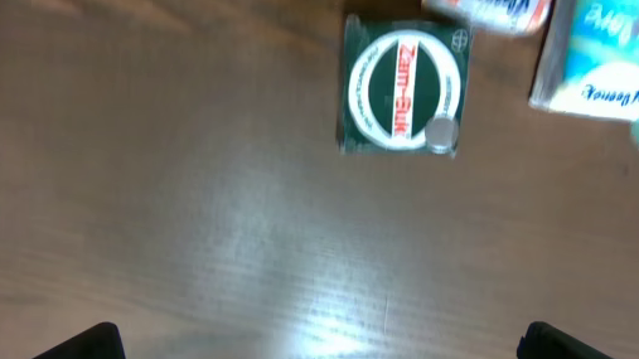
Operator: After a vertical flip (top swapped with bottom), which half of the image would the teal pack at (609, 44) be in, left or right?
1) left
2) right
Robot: 2) right
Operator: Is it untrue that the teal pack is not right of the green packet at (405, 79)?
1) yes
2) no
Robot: 1) yes
